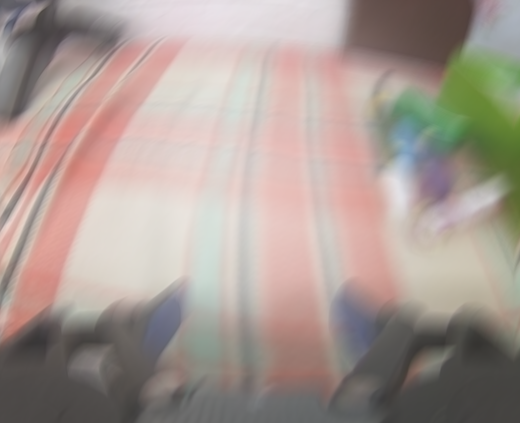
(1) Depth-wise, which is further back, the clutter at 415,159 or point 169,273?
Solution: The clutter at 415,159.
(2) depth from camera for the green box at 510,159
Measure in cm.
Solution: About 20.9 cm.
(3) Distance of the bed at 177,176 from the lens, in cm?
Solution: About 22.2 cm.
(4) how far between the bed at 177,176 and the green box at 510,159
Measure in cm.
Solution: About 25.5 cm.
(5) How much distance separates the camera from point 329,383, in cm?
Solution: About 14.2 cm.
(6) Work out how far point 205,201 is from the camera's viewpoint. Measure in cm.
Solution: About 21.0 cm.
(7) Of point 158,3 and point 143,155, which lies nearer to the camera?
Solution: Point 143,155.
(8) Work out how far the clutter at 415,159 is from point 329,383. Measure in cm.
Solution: About 17.1 cm.
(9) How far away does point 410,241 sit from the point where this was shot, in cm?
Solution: About 19.9 cm.
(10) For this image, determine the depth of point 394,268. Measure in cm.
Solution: About 18.6 cm.
